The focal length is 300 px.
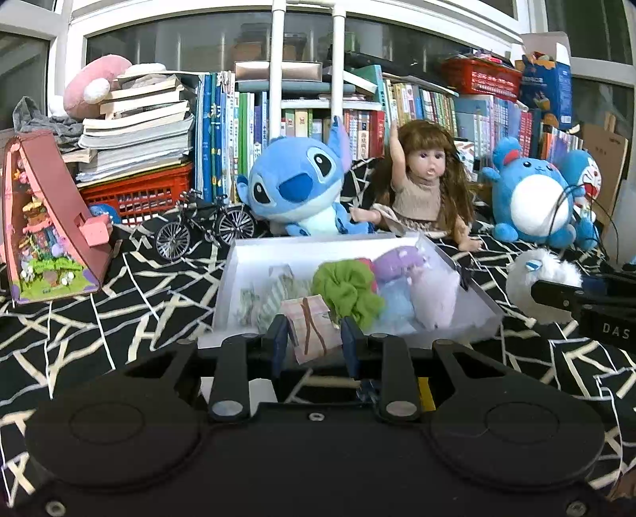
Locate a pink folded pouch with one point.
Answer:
(312, 332)

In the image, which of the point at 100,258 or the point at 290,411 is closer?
the point at 290,411

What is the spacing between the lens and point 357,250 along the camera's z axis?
45.3cm

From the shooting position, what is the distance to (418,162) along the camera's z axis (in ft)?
1.540

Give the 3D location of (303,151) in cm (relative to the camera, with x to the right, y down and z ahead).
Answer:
(-1.8, -13.8, 39.7)

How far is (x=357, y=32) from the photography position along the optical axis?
66.8 centimetres

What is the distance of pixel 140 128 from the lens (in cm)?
38.0

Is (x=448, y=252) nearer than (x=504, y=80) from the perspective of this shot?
Yes

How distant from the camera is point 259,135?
1.620ft

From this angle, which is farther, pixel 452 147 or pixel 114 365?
pixel 452 147

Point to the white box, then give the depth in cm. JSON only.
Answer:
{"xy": [239, 271], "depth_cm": 40.3}

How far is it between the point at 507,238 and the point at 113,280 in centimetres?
71.9

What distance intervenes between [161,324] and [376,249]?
32.7 cm

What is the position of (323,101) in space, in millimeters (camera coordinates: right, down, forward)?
(14, -272, 491)

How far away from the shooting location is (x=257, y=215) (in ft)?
1.577

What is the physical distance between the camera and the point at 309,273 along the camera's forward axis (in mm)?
402

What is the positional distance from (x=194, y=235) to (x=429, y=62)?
83.3 centimetres

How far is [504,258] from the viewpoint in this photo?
46.0cm

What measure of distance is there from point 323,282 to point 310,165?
0.168 metres
